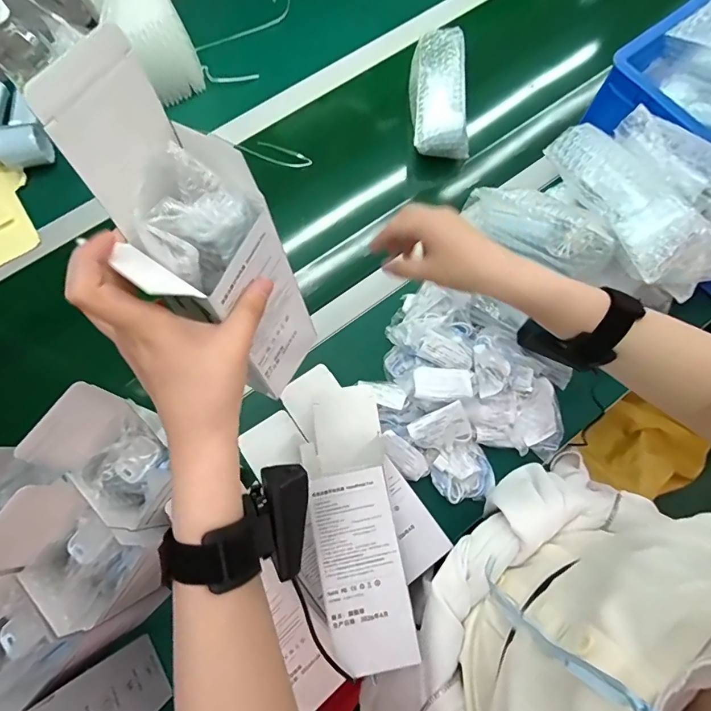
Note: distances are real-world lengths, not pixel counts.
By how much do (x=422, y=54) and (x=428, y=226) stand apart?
47.6 cm

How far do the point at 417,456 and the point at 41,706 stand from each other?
0.396 m

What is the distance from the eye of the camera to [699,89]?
516 mm

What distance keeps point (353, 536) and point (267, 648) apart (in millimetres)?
129

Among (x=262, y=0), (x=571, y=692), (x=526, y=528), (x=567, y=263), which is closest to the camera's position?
(x=571, y=692)

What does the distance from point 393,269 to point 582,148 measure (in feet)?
0.872

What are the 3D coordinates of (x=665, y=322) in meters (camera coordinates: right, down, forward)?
(0.247, -0.026, 0.348)

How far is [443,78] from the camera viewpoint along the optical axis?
645mm

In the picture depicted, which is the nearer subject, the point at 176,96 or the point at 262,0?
the point at 176,96

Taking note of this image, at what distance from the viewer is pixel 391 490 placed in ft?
1.504

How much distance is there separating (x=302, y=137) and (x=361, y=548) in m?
0.960

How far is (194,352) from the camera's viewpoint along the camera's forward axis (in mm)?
237

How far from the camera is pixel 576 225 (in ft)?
1.500

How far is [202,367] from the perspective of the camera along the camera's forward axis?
0.239 m

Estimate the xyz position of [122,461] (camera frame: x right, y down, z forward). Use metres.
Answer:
(-0.204, 0.092, 0.381)

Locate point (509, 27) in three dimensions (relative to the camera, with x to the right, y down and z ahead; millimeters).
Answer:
(418, -890, 1184)

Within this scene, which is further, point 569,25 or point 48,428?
point 569,25

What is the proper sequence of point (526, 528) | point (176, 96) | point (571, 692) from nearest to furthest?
point (571, 692), point (526, 528), point (176, 96)

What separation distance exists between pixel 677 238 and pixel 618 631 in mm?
339

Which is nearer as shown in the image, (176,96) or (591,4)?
(176,96)

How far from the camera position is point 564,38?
3.910 feet

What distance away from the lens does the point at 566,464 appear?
589 mm

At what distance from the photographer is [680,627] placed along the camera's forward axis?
202 mm
